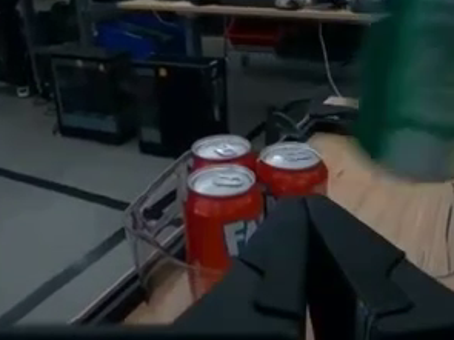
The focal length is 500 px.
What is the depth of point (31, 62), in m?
3.780
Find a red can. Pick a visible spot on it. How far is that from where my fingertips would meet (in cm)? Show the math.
Where the fingertips would meet: pixel (297, 219), depth ~ 11.0 cm
Red can: pixel (219, 150), depth ~ 45.4 cm
Ahead = object depth - fingertip depth = 45.4 - 11.0 = 34.4 cm
Right of the fingertips ~ -3.9 cm
Down from the fingertips ~ -0.3 cm
Total distance = sqrt(ahead**2 + right**2 + down**2) = sqrt(34.4**2 + (-3.9)**2 + (-0.3)**2) = 34.6 cm
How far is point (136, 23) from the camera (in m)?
3.570
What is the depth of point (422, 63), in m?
0.208
